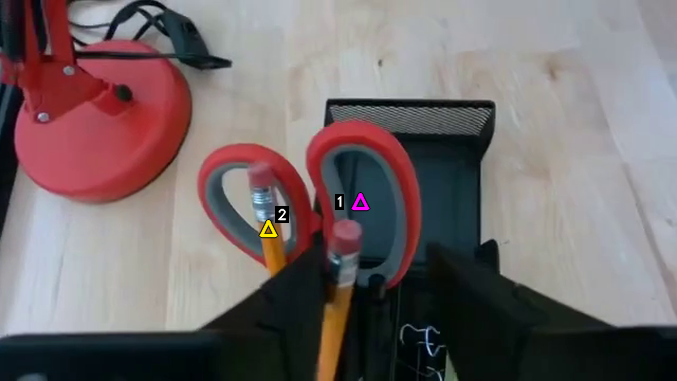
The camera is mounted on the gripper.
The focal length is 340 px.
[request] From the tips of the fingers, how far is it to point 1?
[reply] 137 millimeters
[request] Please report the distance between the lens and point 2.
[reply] 100 millimeters
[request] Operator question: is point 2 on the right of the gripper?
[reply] no
